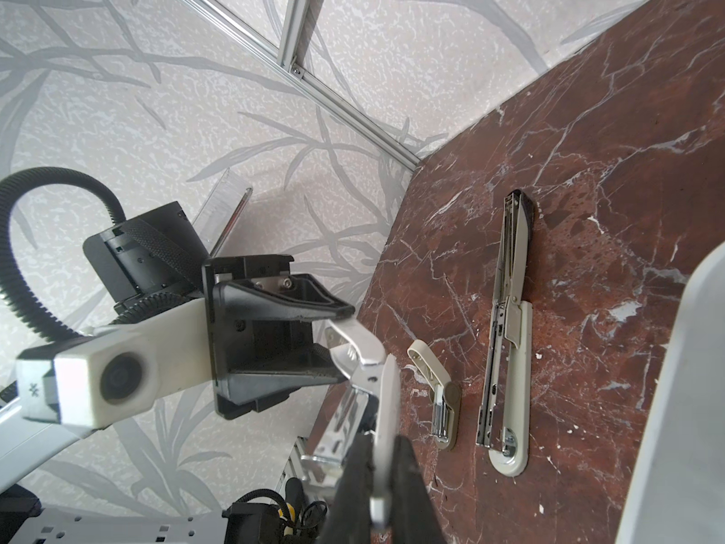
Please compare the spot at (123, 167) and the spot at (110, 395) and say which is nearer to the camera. The spot at (110, 395) is closer.
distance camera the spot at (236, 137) Depth: 28.1 in.
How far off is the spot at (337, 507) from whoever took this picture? Roughly 2.6 in from the viewpoint.
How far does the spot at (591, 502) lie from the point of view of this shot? Its depth is about 8.0 in.
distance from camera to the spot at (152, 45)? 26.0 in or so.
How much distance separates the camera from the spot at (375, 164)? Maybe 33.1 in.
